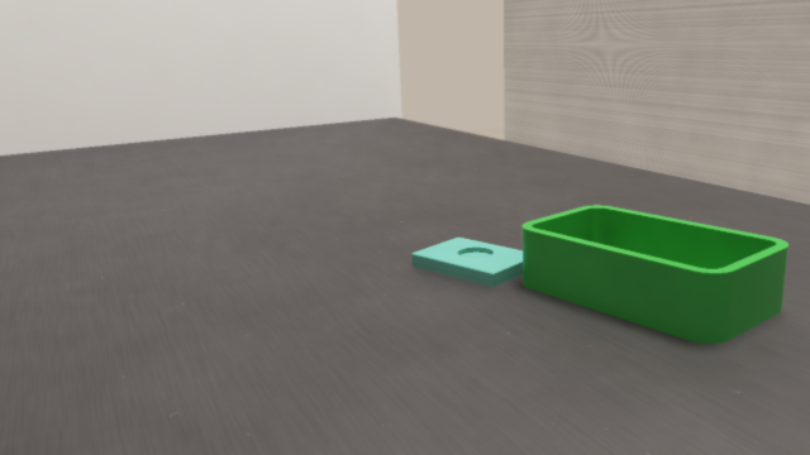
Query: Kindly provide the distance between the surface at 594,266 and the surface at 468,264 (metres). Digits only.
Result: 0.08
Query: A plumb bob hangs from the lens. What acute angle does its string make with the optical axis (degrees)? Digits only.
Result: 75
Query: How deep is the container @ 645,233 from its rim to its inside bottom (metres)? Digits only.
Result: 0.03
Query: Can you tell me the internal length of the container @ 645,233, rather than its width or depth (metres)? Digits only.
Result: 0.11
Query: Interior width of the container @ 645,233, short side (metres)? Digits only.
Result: 0.06
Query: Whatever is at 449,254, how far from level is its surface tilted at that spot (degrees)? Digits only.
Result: 0
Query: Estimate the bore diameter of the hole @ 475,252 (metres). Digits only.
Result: 0.02
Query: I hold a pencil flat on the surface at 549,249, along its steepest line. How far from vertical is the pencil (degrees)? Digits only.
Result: 0
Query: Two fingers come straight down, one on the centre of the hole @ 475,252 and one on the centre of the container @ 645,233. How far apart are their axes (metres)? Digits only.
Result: 0.10
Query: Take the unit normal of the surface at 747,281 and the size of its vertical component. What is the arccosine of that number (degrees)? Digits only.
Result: 90
